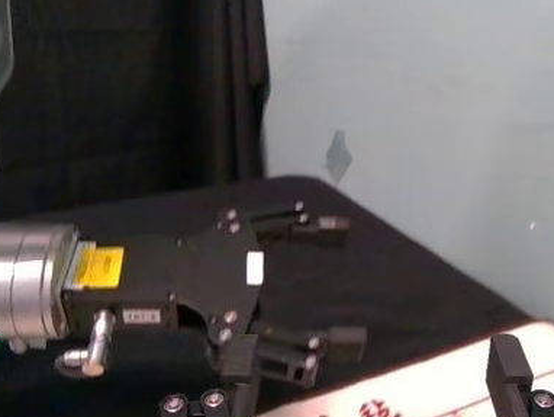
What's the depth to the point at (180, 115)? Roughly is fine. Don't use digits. ninety-eight centimetres
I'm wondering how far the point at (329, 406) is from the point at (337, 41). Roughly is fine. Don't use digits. forty-nine centimetres
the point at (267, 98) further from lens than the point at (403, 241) yep
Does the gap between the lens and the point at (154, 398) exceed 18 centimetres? yep
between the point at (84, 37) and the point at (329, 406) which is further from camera the point at (84, 37)
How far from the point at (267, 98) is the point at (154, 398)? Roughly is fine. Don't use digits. sixty-five centimetres
